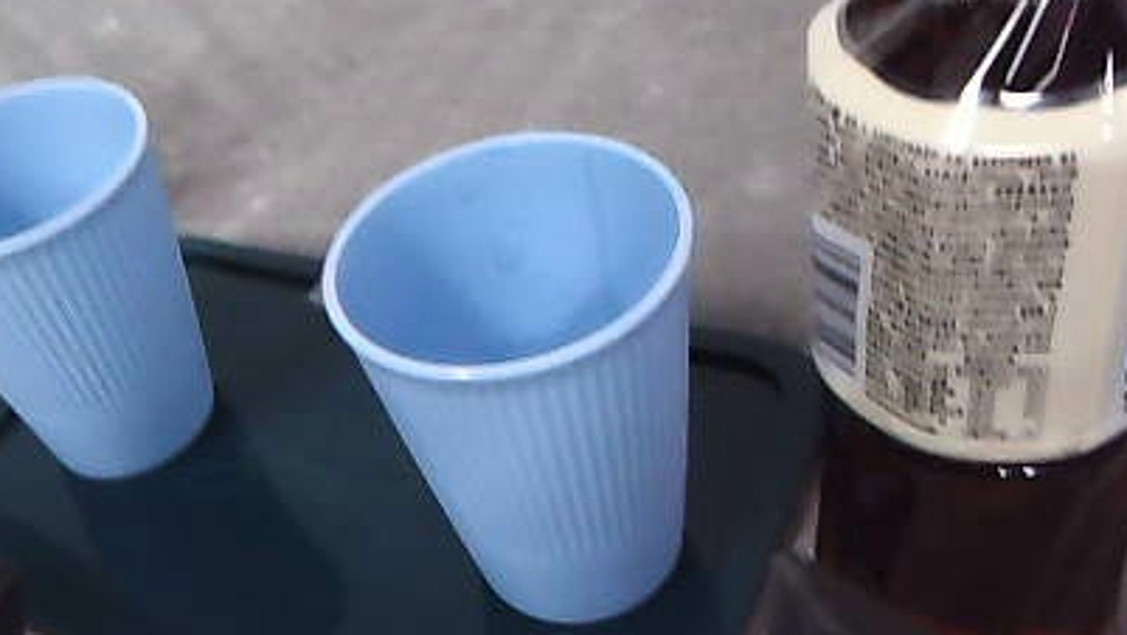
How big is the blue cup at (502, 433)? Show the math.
Physical size ≈ 11.8 cm
Edge pixels: (497, 594), (512, 137)
Apparent size = √((512 - 497)² + (594 - 137)²) = 457 px
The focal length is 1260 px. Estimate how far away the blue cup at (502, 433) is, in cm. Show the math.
Depth = focal length × physical size / apparent size = 1260 × 11.8 / 457 = 32.5 cm
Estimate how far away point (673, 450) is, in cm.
29.8
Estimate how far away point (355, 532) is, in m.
0.37
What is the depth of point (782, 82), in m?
0.48
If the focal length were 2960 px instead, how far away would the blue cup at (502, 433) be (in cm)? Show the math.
Depth = focal length × physical size / apparent size = 2960 × 11.8 / 457 = 76.4 cm
